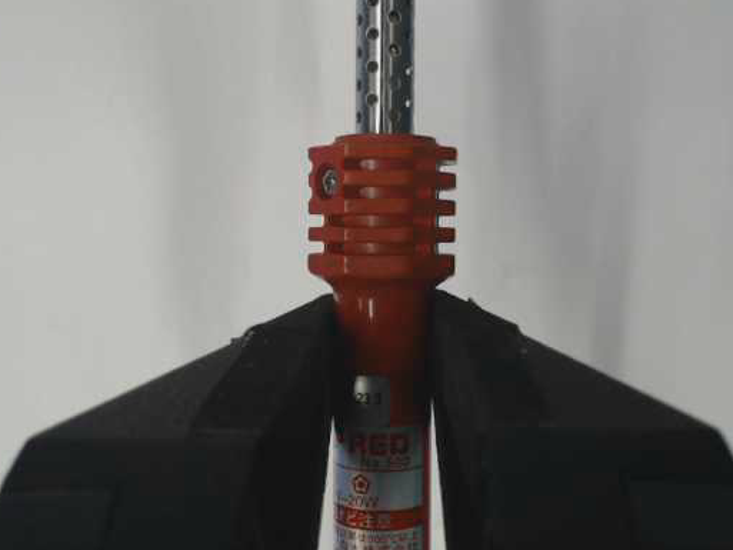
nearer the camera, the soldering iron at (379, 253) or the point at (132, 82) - the soldering iron at (379, 253)
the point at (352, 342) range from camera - 0.149 m
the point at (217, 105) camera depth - 0.211 m
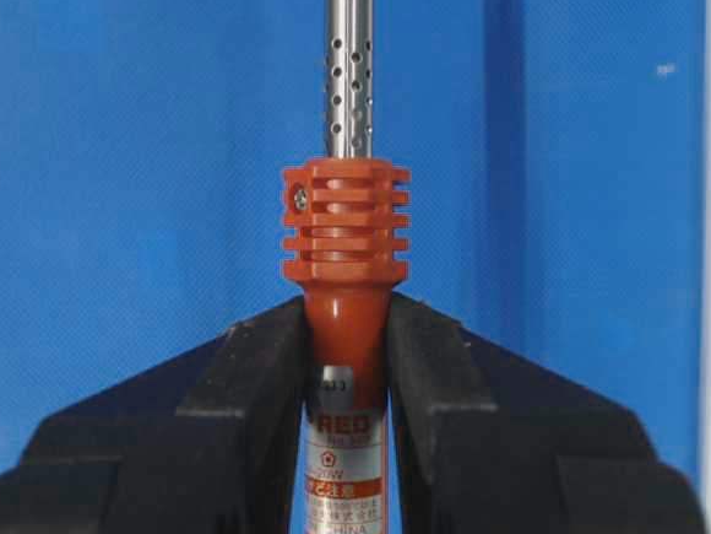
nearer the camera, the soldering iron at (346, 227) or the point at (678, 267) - the soldering iron at (346, 227)
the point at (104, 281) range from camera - 0.213 m
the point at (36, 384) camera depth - 0.215 m
